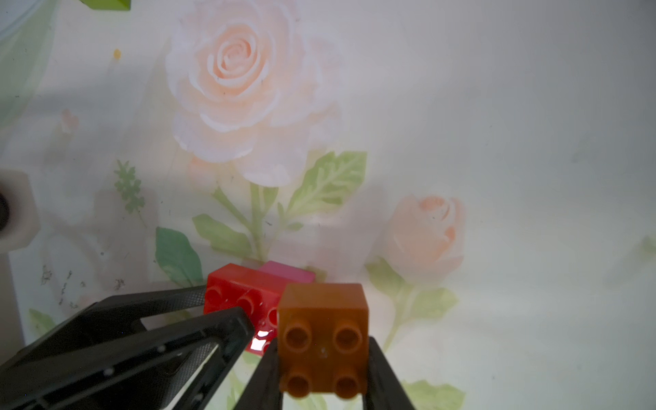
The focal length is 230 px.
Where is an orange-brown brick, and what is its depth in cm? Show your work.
Location: (322, 311)
Edges: (278, 340), (368, 340)
Size in the image = 368 - 278 = 90 px
True size ≈ 3.0 cm
Distance from the camera = focal length × true size / size in the image = 230 × 3.0 / 90 = 7.7 cm
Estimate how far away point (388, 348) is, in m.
0.142
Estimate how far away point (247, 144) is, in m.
0.147
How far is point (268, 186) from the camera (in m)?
0.147
